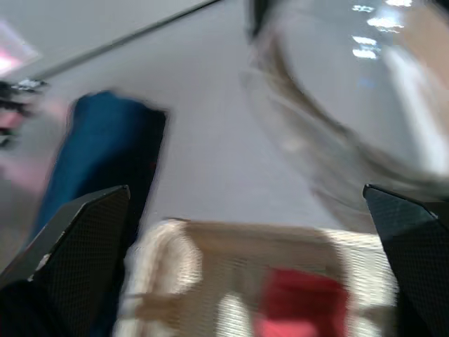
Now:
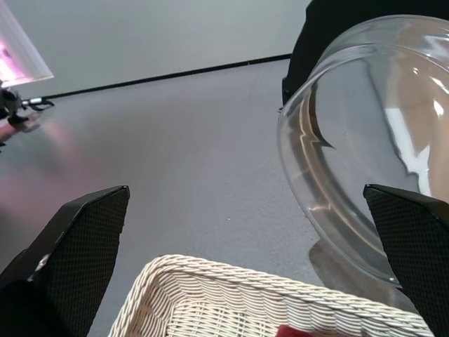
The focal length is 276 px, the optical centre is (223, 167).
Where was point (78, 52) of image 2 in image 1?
[56, 23]
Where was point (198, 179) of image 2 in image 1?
[202, 134]
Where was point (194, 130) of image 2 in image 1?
[190, 83]
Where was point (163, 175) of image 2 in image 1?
[169, 136]
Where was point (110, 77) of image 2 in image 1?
[96, 43]
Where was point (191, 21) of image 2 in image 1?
out of view
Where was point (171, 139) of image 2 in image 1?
[169, 98]
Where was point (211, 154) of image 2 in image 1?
[210, 106]
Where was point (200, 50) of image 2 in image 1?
out of view
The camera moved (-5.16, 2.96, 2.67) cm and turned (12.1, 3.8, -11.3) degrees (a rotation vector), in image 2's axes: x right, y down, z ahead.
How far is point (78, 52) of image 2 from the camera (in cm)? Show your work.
In image 1: (56, 23)
Lens distortion: small
With the camera's turn undone = (56, 23) rotated by (-12.1, -3.8, 11.3) degrees = (72, 58)
Shift in x = 72 - 78 = -6 px, too small to triangulate
Depth by eye ≈ 201.6 cm
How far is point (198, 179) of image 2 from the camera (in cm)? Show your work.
In image 1: (202, 134)
Lens distortion: small
With the camera's turn undone = (202, 134) rotated by (-12.1, -3.8, 11.3) degrees = (185, 187)
Shift in x = 185 - 198 = -13 px
Pixels from centre = 185 - 223 = -38 px
Depth = (focal length * move right - pixels from centre * move ahead) / shift = (276 * (-5.16) - (-38) * 2.67) / (-13) = (-1424.16 - (-101.46)) / (-13) = -1322.7 / (-13) = 101.7 cm
